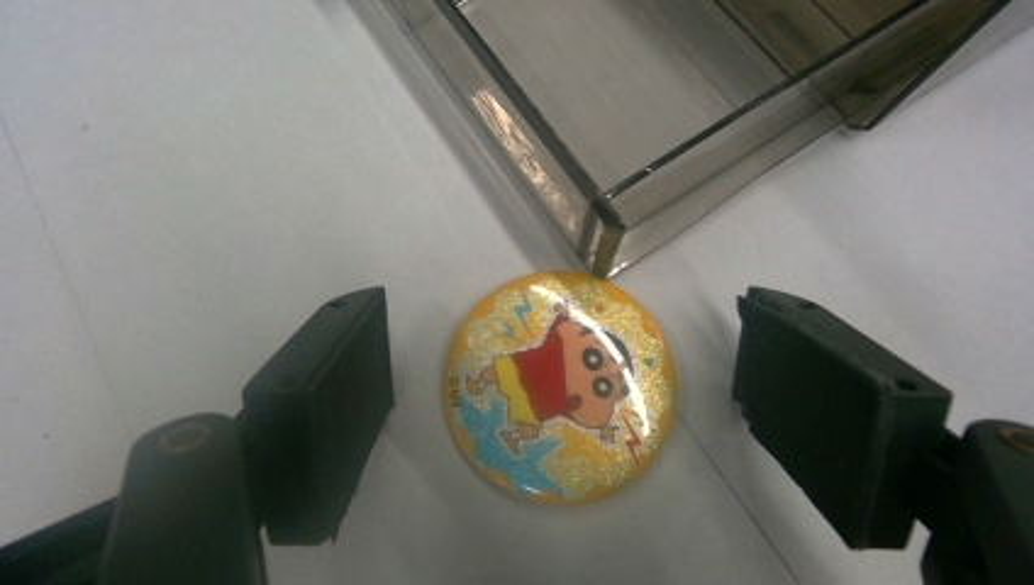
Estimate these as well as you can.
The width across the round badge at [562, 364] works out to 0.042 meters.
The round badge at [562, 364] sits 0.098 meters from the camera.
